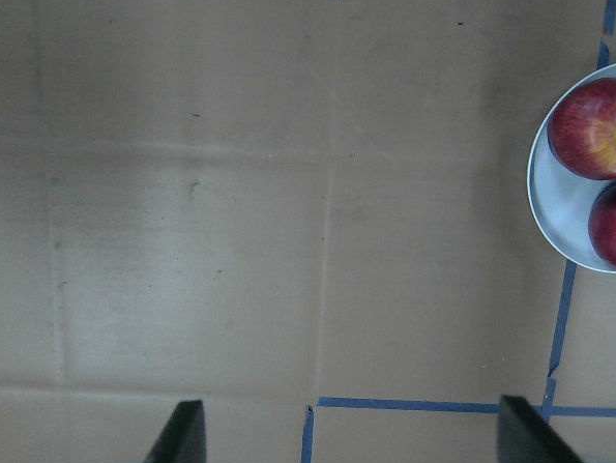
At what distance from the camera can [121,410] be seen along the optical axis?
1.534ft

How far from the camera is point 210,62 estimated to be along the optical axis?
411mm

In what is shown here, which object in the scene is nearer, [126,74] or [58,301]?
[126,74]

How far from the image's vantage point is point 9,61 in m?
0.409

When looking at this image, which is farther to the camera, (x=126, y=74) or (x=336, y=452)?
(x=336, y=452)

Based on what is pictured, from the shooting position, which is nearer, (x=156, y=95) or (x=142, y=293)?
(x=156, y=95)

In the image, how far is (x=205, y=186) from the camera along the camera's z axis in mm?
430

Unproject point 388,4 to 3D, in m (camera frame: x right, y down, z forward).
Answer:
(0.068, -0.190, 0.404)

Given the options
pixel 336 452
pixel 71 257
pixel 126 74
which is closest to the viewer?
pixel 126 74

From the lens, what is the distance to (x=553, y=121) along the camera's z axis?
1.279ft

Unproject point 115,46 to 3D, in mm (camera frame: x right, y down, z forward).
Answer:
(-162, -156, 408)

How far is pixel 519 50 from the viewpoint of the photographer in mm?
411

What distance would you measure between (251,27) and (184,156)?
12.3 cm

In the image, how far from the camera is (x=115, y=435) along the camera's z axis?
0.472 metres

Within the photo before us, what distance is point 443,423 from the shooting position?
476mm

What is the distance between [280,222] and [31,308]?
0.807 feet

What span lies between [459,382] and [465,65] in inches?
11.65

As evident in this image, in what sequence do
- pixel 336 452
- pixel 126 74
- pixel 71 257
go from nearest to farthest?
pixel 126 74 < pixel 71 257 < pixel 336 452

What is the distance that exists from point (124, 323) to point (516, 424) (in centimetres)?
39.6

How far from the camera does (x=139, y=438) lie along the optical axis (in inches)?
18.63

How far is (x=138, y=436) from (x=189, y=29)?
0.384 m

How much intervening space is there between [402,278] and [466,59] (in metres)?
0.200

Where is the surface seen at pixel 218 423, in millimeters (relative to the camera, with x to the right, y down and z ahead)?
(-88, 189, 473)
